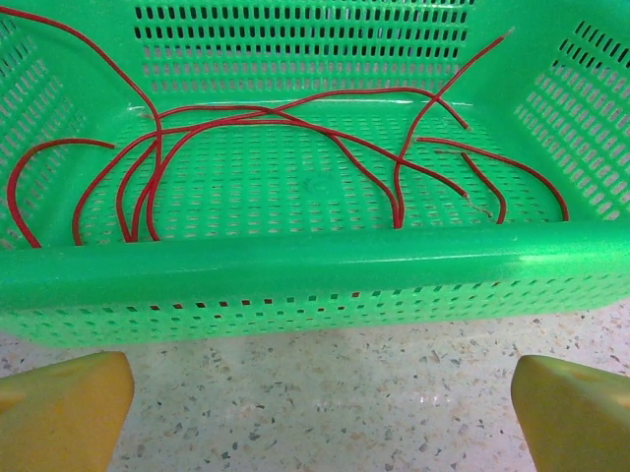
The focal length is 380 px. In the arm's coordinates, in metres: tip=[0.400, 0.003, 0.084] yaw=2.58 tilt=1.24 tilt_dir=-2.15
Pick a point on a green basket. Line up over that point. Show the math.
Green basket: pixel (281, 241)
Where the gripper would land: (308, 456)
Offset right in the image ≈ -0.011 m
Offset up in the image ≈ 0.021 m
Image right, in the arm's axes = (cos(yaw), sin(yaw)) = (cos(2.58), sin(2.58)) = (-0.846, 0.533)
Image up, in the arm's axes = (-sin(yaw), cos(yaw)) = (-0.533, -0.846)
Move = offset right × image right + offset up × image up = -0.011 × (-0.846, 0.533) + 0.021 × (-0.533, -0.846) = (-0.002, -0.024) m
Target = tip + move = (0.400, 0.003) + (-0.002, -0.024) = (0.398, -0.021) m
Length of the move = √((-0.002)² + (-0.024)²) = 0.024 m
Lined up before moving (within 0.02 m)? 0.024 ≥ 0.02, so no
